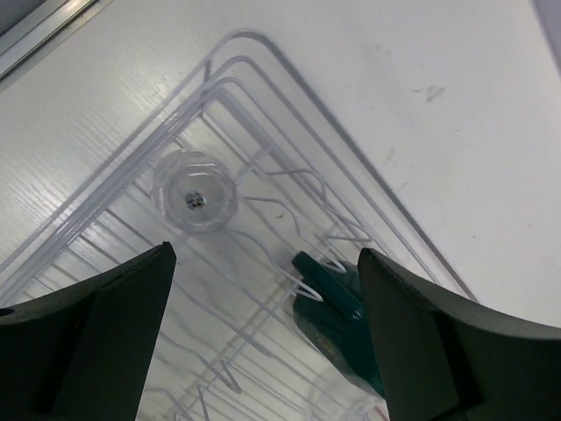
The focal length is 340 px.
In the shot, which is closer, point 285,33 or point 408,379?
point 408,379

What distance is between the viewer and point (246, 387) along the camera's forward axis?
35.2cm

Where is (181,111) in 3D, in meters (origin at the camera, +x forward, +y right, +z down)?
(0.285, -0.081, -0.084)

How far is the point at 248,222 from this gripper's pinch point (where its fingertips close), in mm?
174

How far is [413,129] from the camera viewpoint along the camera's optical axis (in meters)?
0.367

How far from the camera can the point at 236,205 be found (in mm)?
314

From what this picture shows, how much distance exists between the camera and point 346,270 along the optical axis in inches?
12.52

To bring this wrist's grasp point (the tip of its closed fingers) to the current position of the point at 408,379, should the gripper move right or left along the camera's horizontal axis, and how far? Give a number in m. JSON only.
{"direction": "right", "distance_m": 0.042}

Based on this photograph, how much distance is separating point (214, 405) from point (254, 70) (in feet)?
1.067

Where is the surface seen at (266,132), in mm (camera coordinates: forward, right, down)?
(313, -11, -73)

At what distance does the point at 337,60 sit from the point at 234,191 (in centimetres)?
15.8

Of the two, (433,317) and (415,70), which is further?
(415,70)

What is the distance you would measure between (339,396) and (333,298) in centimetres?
20.5

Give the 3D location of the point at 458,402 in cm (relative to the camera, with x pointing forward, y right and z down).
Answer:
(6.9, 3.6, 3.8)

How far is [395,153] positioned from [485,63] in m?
0.154

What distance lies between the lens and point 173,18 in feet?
0.889

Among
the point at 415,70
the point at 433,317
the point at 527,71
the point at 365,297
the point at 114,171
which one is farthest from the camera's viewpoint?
the point at 527,71

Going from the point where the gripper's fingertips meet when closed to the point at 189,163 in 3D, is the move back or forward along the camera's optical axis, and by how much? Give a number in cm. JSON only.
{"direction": "forward", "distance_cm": 14.5}

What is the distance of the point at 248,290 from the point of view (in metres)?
0.334

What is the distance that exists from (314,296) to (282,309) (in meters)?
0.090

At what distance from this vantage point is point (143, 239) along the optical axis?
0.955ft

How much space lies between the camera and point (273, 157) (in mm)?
319

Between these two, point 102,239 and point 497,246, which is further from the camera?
point 497,246

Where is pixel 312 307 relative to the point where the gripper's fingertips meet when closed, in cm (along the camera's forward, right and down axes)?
(15.0, 3.5, 6.5)

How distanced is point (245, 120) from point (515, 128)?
342 mm

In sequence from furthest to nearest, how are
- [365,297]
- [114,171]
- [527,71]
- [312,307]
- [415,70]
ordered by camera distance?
[527,71]
[415,70]
[312,307]
[114,171]
[365,297]

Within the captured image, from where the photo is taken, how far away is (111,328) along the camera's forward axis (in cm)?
9.5
